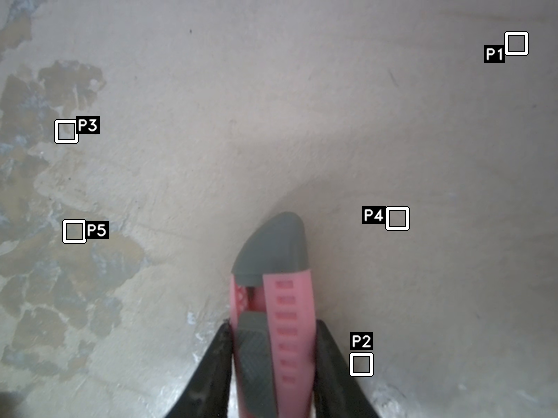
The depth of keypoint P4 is 4.0 inches.
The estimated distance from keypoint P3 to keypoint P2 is 6.8 inches.
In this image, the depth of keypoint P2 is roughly 3.9 inches.
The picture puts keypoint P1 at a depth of 3.9 inches.
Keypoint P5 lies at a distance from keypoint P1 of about 8.4 inches.
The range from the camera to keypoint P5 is 4.5 inches.
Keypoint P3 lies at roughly 4.6 inches from the camera.
